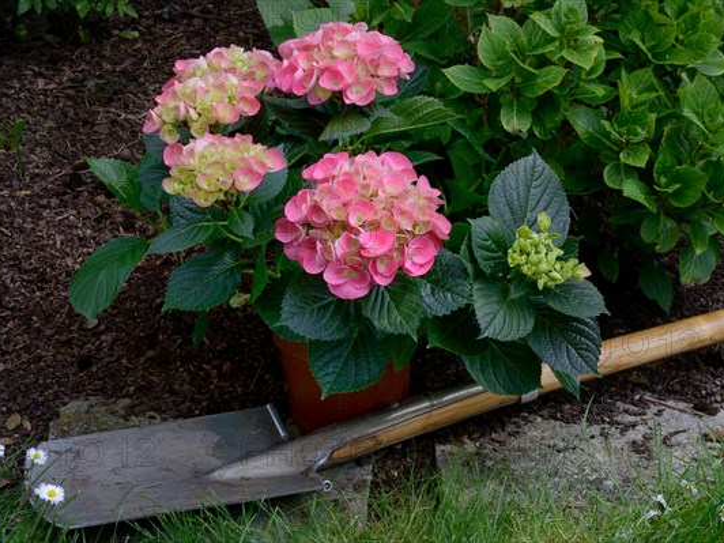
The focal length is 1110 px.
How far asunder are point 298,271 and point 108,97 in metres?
1.59

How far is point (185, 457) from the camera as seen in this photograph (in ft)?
8.94

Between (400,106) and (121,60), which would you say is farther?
(121,60)

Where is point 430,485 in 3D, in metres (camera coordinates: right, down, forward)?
(0.17, 0.54, 2.79)

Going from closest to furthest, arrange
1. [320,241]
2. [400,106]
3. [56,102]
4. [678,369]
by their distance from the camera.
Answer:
[320,241]
[400,106]
[678,369]
[56,102]

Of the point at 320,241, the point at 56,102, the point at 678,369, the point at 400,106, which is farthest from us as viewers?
the point at 56,102

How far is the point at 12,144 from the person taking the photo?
346 centimetres

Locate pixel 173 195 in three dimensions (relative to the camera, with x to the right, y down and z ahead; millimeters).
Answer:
(-401, -162, 2362)

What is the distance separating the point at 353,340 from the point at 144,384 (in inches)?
33.4

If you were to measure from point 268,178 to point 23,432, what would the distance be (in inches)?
41.3

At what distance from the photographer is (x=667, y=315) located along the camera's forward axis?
10.5 feet

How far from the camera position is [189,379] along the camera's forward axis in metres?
3.01

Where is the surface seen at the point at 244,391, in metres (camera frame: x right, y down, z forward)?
(-0.32, 0.32, 3.01)

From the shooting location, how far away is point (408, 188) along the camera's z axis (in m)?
2.11

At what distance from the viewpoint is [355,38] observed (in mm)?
2250

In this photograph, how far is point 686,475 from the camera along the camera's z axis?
264 centimetres

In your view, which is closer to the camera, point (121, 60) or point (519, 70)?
point (519, 70)

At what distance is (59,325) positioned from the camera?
3.10 metres

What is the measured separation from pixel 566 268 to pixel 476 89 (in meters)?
0.61

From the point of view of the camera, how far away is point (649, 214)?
2.79 metres

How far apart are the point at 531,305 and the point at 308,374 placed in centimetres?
63

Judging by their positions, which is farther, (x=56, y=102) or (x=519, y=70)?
(x=56, y=102)

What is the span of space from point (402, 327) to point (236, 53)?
708mm
